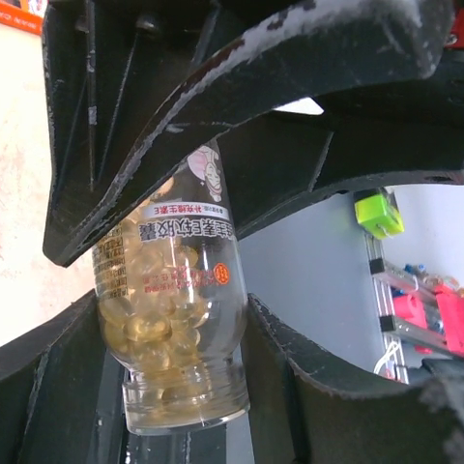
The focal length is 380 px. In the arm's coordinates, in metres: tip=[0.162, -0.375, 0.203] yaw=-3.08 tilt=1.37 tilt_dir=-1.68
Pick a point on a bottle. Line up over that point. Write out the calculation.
Bottle: at (170, 280)
Going straight down, the gripper lands at: (173, 297)
Offset right in the image ≈ -0.026 m
Offset up in the image ≈ -0.008 m, ignoring height (the point only appears above the landing spot because of the viewpoint)
Image right, in the arm's axes = (cos(yaw), sin(yaw)) = (cos(-3.08), sin(-3.08)) = (-0.998, -0.062)
Image up, in the arm's axes = (-sin(yaw), cos(yaw)) = (0.062, -0.998)
Move = offset right × image right + offset up × image up = -0.026 × (-0.998, -0.062) + (-0.008) × (0.062, -0.998) = (0.025, 0.010) m
New position = tip + move = (0.162, -0.375) + (0.025, 0.010) = (0.187, -0.365) m
Length of the move = √(0.025² + 0.010²) = 0.027 m
Lined up to begin with (within 0.02 m)? 0.027 ≥ 0.02, so no
